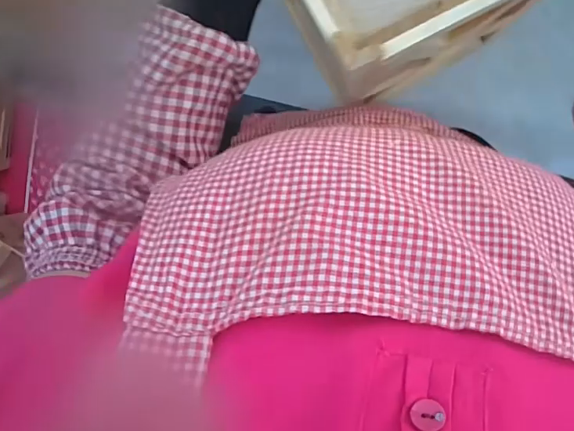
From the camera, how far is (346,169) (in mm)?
208

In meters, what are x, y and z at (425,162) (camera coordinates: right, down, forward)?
(0.065, -0.024, 0.219)

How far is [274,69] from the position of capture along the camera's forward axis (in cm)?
57.8

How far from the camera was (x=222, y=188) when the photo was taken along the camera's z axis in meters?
0.21

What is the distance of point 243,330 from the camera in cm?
16.7

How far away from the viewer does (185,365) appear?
16.1 centimetres

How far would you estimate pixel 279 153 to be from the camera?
21.9 centimetres

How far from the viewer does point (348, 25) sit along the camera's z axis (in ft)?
0.98

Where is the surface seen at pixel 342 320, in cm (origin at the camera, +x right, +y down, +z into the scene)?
(1.9, 3.7, 16.7)

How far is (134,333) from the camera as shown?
168 mm

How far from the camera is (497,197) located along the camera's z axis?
0.667 feet

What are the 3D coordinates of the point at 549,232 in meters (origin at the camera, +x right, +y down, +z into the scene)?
(0.121, 0.011, 0.200)
